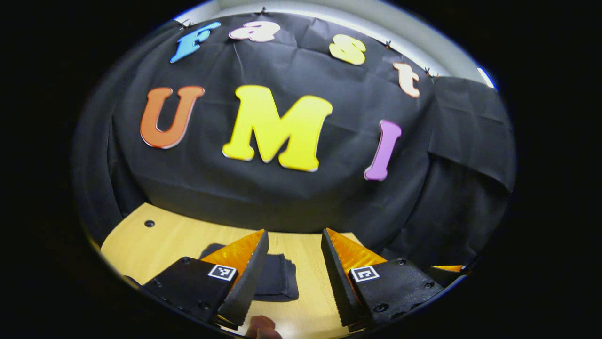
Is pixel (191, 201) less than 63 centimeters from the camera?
Yes
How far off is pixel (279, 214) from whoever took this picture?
45.8 centimeters
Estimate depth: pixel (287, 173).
38.9 centimeters
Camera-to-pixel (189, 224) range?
38.5 centimeters
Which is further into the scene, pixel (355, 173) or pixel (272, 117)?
Pixel (355, 173)
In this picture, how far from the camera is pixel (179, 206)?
35.9 centimeters
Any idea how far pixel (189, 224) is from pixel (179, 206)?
8.2 centimeters
